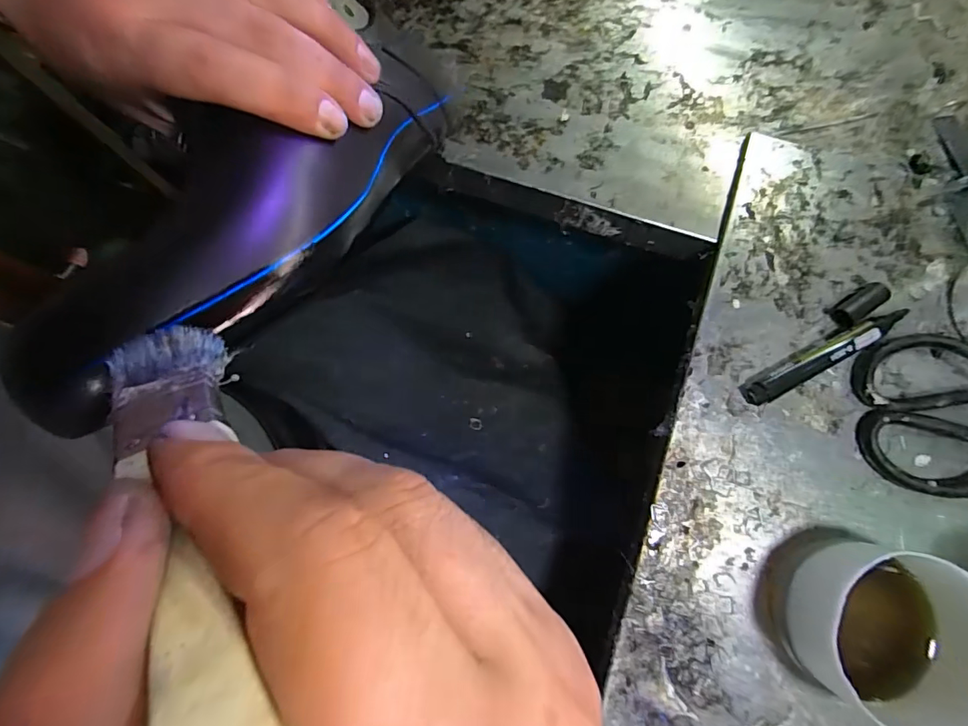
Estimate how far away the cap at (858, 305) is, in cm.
33.7
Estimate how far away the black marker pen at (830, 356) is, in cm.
33.0
